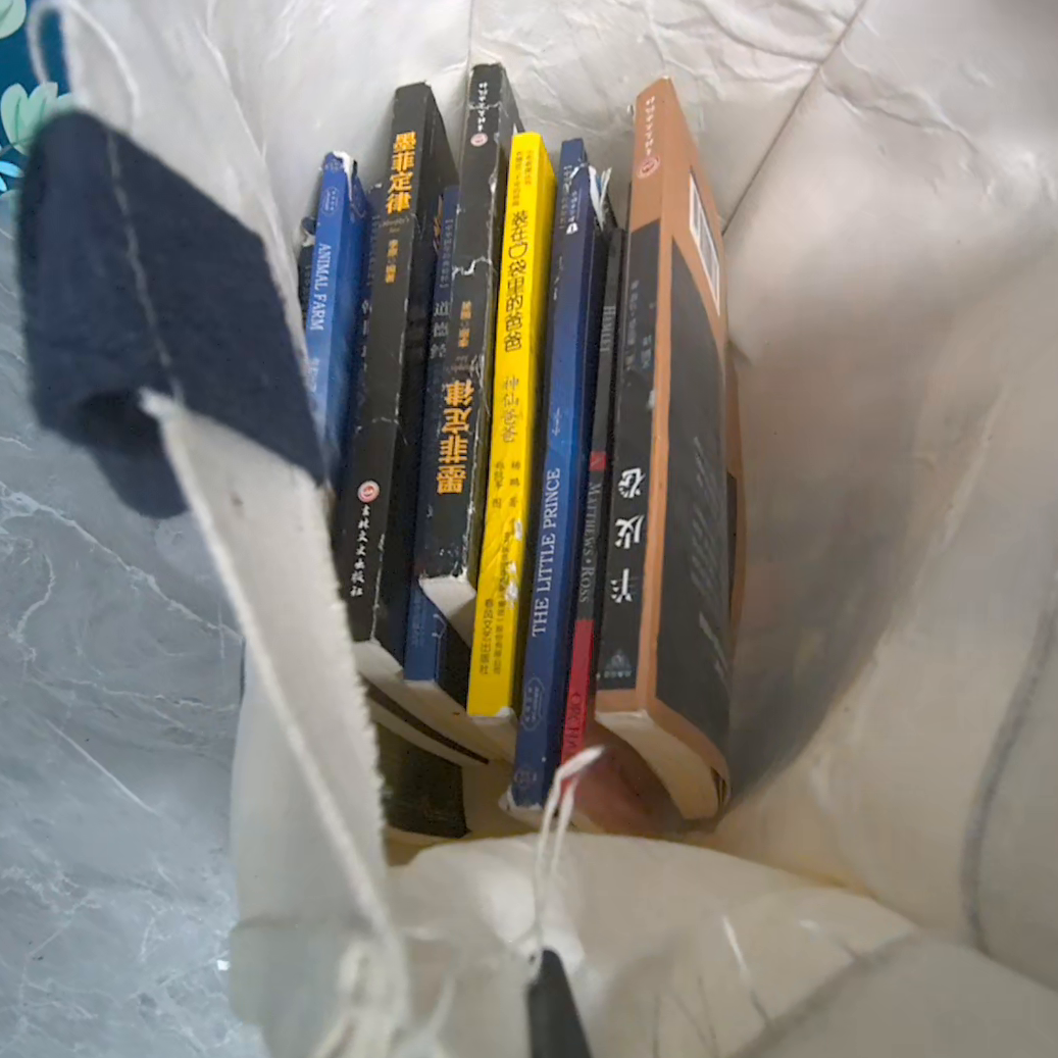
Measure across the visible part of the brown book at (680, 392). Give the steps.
Physical size ≈ 20.4 cm
Edges: (660, 780), (694, 142)
Size in the image = √((694 − 660)² + (780 − 142)²) = 639 px
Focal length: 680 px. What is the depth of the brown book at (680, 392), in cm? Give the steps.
Depth = focal length × physical size / size in the image = 680 × 20.4 / 639 = 21.7 cm
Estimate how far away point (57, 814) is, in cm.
29.1
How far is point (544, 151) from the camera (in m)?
0.23
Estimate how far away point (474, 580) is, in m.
0.19
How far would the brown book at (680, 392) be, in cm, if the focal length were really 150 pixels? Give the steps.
Depth = focal length × physical size / size in the image = 150 × 20.4 / 639 = 4.8 cm
